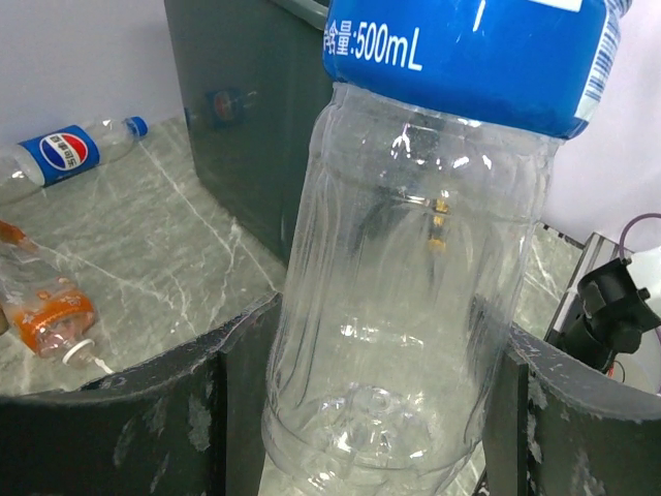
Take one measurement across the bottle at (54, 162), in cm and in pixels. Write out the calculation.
Actual span ≈ 5.9 cm
Opposite edges: (46, 134), (60, 179)
Span in pixels = √((60 - 46)² + (179 - 134)²) = 47 px
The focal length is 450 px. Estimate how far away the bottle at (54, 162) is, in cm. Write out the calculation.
Depth = focal length × actual span / span in pixels = 450 × 5.9 / 47 = 56.5 cm
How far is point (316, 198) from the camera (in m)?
0.10
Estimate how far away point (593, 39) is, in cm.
7.3
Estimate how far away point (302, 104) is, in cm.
39.7
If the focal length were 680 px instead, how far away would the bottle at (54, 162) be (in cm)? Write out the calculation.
Depth = focal length × actual span / span in pixels = 680 × 5.9 / 47 = 85.4 cm
